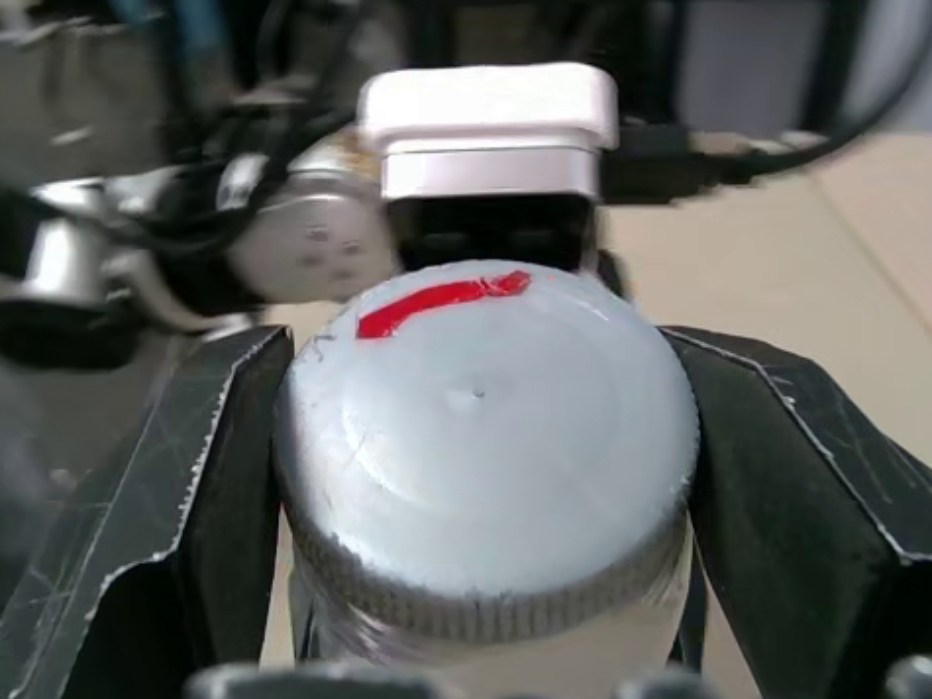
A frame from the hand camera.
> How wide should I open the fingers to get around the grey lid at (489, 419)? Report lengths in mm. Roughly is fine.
45 mm
